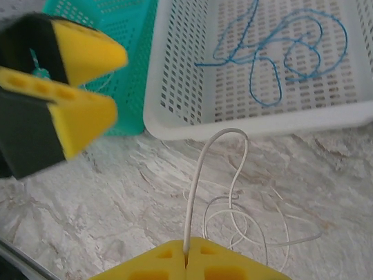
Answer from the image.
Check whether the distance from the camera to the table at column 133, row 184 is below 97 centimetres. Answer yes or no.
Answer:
Yes
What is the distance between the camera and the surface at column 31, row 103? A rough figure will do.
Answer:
13 centimetres
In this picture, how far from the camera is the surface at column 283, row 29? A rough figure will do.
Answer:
38 centimetres
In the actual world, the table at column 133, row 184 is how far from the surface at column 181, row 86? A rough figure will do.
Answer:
16 centimetres
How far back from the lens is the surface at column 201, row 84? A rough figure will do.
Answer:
39 centimetres
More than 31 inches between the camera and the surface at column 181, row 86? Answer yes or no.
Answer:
No
